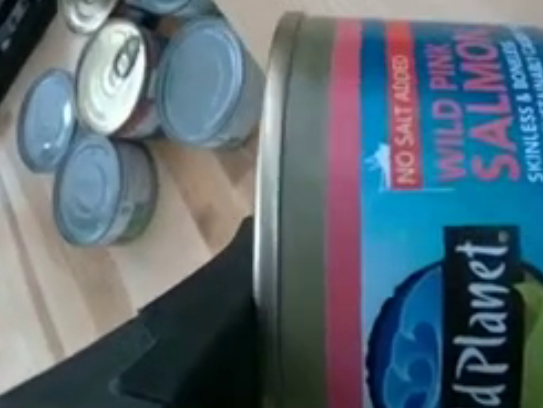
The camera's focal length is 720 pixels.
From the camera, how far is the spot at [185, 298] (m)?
around 0.082 m
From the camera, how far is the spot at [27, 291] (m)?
around 0.659 m
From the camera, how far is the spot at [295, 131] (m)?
around 0.087 m
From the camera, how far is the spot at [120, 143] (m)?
around 0.544 m
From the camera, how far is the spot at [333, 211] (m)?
around 0.083 m
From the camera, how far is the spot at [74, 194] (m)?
around 0.567 m
